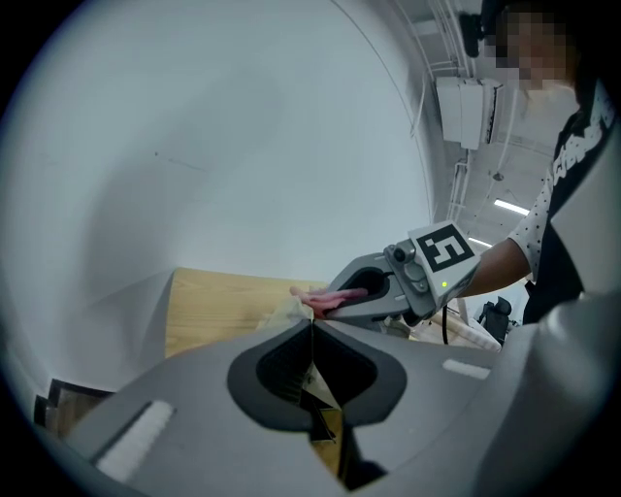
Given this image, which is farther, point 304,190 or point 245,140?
point 304,190

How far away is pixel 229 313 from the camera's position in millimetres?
259

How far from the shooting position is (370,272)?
0.641 ft

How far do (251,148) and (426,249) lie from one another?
1.430 feet

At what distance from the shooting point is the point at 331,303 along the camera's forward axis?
0.563 feet

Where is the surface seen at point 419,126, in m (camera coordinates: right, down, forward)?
(1.085, -1.198, 1.015)

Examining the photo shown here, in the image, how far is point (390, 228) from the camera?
3.608ft

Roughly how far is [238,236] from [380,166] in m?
0.826

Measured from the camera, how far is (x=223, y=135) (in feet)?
0.895

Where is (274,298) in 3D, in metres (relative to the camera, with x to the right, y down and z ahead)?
(-0.104, 0.148, 0.392)

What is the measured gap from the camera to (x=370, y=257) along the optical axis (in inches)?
8.15

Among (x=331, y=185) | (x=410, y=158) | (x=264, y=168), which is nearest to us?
(x=264, y=168)

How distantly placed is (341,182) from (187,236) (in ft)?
1.871

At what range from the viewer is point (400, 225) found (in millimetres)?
1246

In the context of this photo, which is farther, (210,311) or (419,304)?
(210,311)

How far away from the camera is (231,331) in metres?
0.220

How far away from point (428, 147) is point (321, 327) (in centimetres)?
230.9

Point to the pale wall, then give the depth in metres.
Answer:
(242,146), 0.312 metres
